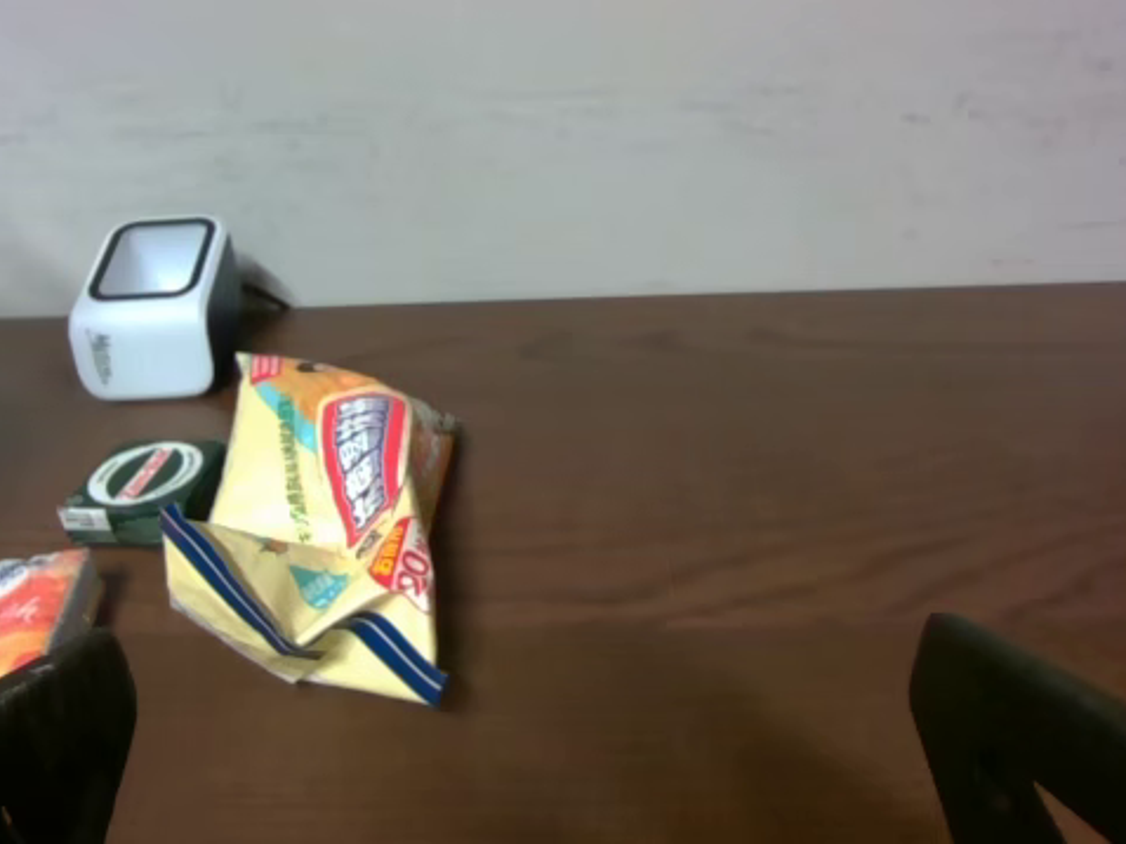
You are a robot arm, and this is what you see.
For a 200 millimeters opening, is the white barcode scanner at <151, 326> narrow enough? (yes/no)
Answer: yes
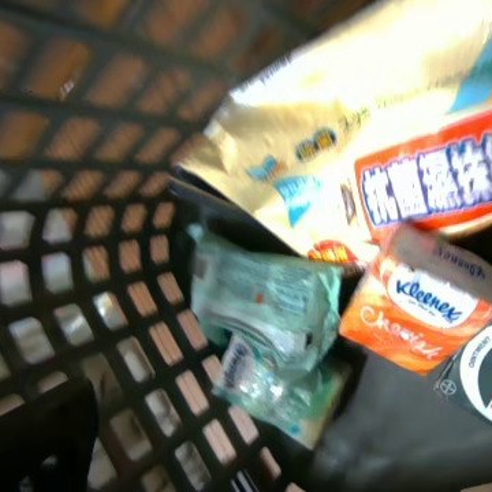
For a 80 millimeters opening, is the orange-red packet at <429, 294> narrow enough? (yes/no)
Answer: yes
